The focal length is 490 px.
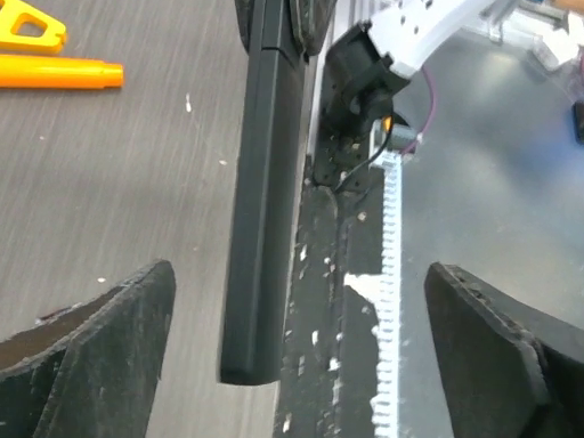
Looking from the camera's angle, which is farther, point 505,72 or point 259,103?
point 505,72

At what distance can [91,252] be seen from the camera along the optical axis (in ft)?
1.665

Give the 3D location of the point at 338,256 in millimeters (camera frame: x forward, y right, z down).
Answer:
(572, 54, 43)

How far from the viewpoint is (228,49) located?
652 millimetres

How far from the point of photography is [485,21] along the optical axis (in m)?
0.809

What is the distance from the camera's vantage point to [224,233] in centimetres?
55.0

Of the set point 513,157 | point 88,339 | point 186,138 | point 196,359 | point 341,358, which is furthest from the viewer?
point 513,157

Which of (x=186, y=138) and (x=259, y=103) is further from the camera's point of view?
(x=186, y=138)

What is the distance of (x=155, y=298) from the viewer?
129mm

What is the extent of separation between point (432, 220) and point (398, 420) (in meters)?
0.246

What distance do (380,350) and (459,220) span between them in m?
0.211

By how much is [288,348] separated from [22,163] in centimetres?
33.8

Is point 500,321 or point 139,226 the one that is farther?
point 139,226

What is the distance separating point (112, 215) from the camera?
527 millimetres

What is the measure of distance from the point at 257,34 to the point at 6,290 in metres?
0.434

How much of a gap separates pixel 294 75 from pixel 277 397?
408mm

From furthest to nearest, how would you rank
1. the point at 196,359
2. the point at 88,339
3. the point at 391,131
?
the point at 391,131
the point at 196,359
the point at 88,339

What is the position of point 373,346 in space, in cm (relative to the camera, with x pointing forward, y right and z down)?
(53.8, 9.0, 13.9)

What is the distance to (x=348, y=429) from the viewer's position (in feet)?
1.632

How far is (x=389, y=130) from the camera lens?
638 millimetres

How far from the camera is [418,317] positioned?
56.5 cm

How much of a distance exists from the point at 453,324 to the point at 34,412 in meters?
0.090

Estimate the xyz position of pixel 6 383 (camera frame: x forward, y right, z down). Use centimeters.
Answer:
(6.5, -3.6, 2.1)
